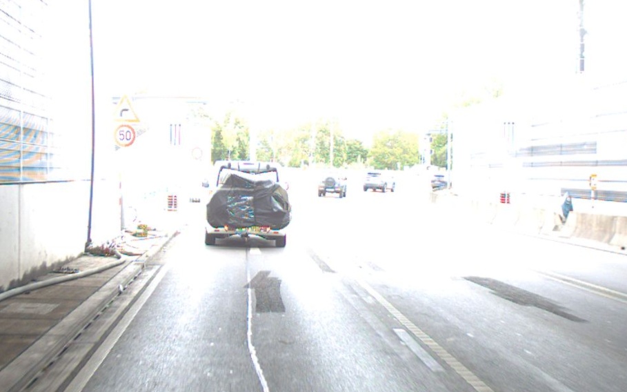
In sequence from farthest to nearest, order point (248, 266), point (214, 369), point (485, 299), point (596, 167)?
point (596, 167)
point (248, 266)
point (485, 299)
point (214, 369)

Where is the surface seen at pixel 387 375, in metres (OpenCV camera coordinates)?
(0.59, 1.37, 8.92)

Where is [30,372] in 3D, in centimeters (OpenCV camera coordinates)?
(-216, 128, 852)

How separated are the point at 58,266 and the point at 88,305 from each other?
15.9ft

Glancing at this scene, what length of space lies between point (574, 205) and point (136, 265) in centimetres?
2224

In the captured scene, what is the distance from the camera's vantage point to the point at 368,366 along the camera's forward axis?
370 inches

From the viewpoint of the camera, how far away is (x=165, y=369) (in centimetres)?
908

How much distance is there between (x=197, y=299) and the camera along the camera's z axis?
46.3 feet

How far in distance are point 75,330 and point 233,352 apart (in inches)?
70.8

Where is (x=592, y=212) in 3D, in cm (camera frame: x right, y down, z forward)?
(811, 44, 3234)

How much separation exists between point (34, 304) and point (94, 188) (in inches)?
331

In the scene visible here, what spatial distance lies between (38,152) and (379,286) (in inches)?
206

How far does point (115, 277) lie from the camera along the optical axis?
16268 millimetres

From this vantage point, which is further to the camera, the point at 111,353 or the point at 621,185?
the point at 621,185

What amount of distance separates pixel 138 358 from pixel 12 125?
5.58 meters

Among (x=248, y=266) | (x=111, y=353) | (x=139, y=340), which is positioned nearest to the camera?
(x=111, y=353)

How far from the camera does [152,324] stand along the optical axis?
11.8 metres

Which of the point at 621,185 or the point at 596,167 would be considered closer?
the point at 621,185

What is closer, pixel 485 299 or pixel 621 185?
pixel 485 299

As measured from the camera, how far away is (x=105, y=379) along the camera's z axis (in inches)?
336

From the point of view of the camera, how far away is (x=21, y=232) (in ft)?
47.6

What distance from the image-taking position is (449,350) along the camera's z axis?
33.8 ft

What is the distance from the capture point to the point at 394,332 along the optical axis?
11.4 metres
